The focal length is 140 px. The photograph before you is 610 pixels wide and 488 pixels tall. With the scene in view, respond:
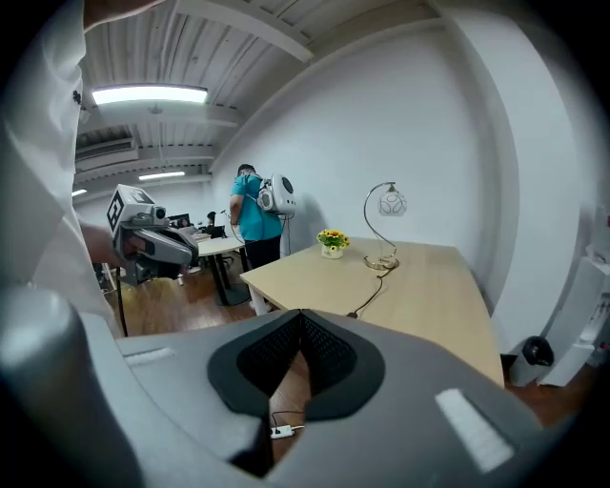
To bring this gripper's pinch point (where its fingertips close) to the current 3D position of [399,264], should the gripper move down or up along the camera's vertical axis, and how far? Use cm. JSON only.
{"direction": "down", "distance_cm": 7.1}

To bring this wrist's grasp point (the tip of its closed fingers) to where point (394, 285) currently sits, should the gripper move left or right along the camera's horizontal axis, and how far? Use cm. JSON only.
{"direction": "right", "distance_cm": 34.7}

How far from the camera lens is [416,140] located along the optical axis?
72.6cm

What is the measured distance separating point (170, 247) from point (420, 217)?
1237 mm

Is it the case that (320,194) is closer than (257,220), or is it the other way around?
(257,220)

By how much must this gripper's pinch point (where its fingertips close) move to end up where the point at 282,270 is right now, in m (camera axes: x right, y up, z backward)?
(-0.105, -0.104, -0.618)

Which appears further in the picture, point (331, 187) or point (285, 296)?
point (331, 187)

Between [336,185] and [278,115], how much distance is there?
125.2 cm

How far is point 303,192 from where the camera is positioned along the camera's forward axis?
1.523 metres

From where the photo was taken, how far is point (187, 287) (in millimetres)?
1883

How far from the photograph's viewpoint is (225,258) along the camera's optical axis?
2998 millimetres

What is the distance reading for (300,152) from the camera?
141.2 cm

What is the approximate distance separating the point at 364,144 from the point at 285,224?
1275mm

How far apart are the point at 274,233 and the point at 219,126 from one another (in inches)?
106.78

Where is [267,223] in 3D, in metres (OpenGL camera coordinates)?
(-0.313, 0.137, -1.188)

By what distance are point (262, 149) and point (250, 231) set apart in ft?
4.576

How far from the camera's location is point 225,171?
283.9cm

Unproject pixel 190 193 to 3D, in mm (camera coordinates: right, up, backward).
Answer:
(-3609, 1446, -3731)

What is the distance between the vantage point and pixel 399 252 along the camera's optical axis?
0.790 meters

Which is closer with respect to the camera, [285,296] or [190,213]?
[285,296]

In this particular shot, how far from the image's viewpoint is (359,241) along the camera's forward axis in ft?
3.595

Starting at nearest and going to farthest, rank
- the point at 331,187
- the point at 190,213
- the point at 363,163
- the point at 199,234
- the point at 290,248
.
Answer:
1. the point at 363,163
2. the point at 331,187
3. the point at 290,248
4. the point at 199,234
5. the point at 190,213

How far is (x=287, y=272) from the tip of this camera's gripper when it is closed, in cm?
60.8

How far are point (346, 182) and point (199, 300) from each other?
87.34 inches

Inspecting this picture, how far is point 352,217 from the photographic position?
1227 millimetres

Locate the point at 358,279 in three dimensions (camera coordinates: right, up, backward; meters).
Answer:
(0.225, -0.166, -0.561)

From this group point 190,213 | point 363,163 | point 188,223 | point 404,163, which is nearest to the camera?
point 404,163
